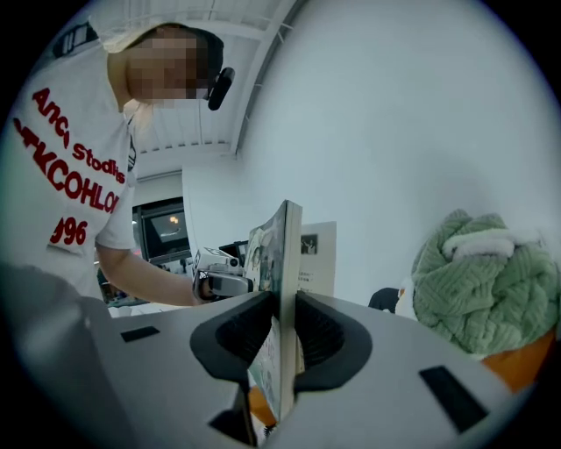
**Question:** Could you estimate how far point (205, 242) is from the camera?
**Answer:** 183 cm or so.

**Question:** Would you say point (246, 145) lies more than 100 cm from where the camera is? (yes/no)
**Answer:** yes

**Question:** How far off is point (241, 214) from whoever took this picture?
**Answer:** Depth: 215 cm.

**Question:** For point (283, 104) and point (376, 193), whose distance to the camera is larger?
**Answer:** Farther: point (283, 104)

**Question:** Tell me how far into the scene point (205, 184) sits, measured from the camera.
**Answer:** It's 197 cm away.

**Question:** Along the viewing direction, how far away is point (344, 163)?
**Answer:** About 59 cm from the camera.

